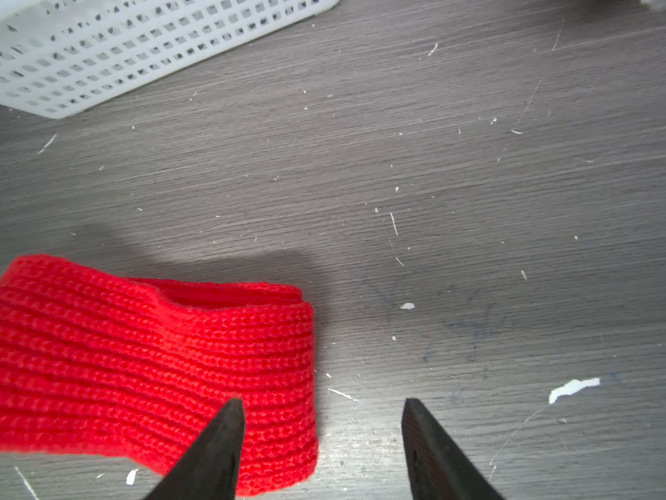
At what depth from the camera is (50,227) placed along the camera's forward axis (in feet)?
0.78

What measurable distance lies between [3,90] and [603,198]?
1.307 feet

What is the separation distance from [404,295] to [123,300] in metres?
0.18

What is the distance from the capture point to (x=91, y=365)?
0.543 ft

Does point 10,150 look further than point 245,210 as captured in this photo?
Yes

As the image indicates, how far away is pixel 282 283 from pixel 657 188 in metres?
0.26

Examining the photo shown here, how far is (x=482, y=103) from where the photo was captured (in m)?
0.20

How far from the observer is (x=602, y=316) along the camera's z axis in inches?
6.92

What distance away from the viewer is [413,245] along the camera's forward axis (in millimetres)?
196

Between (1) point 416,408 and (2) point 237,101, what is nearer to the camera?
(1) point 416,408

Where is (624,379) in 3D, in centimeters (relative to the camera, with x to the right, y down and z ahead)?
(17.8, 7.3, 17.0)

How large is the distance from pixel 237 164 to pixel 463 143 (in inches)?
6.72

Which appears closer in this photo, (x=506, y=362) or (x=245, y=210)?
(x=506, y=362)

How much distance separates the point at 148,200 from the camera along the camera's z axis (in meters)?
0.23

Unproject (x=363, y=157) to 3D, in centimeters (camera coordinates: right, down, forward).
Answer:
(2.3, -6.4, 20.9)

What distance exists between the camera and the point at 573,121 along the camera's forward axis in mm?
193

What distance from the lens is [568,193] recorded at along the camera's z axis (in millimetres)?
187
